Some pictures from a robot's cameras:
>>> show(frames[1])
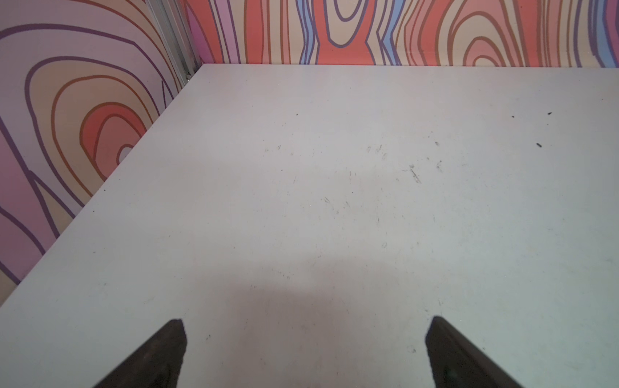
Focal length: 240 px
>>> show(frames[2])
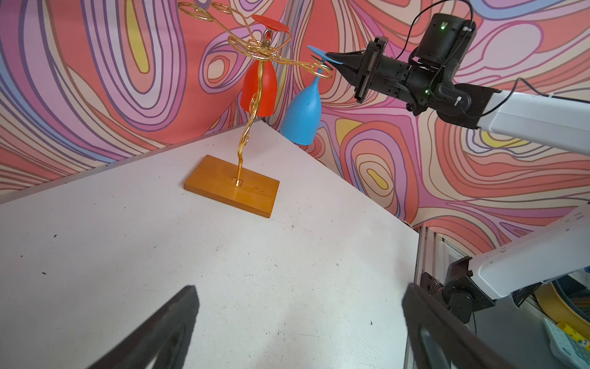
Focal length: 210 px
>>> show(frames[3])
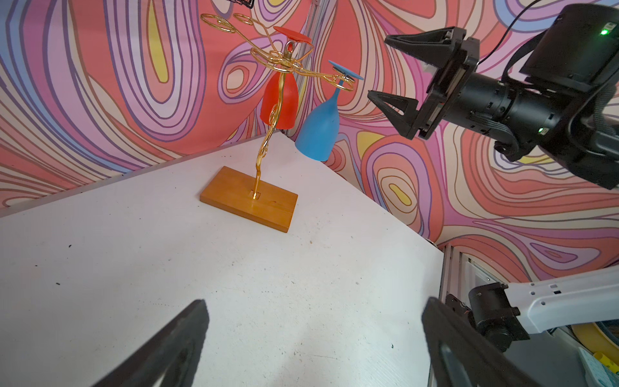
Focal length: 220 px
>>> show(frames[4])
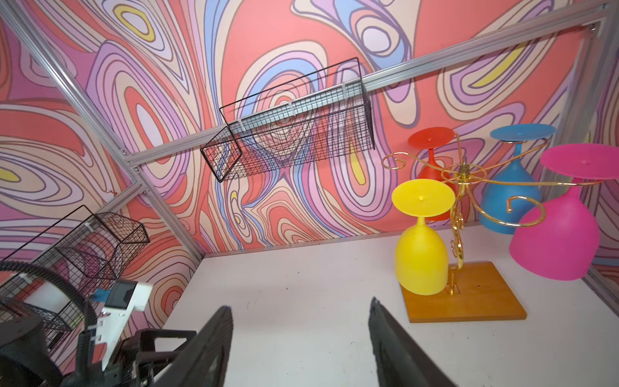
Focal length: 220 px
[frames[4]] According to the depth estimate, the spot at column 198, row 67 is five hundred seventy-nine millimetres from the camera.
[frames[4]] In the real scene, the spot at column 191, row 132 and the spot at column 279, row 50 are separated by three hundred fifty-nine millimetres, point to point.
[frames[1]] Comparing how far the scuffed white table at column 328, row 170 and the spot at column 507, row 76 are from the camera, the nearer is the scuffed white table at column 328, row 170.
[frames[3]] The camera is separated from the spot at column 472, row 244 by six hundred eighty-one millimetres.
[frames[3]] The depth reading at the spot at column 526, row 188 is five hundred fifty-seven millimetres.
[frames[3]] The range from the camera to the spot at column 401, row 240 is six hundred forty-seven millimetres.
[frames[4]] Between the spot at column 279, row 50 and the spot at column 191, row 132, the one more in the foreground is the spot at column 279, row 50.
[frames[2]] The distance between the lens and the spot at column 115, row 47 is three hundred ninety-seven millimetres.
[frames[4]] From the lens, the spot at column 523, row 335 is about four hundred fifteen millimetres away.
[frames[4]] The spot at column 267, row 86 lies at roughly five hundred seventy-five millimetres from the camera.
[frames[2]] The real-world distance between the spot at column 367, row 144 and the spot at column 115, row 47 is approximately six hundred eighty-nine millimetres.
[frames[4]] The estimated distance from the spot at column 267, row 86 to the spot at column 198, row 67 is one hundred ninety-four millimetres.
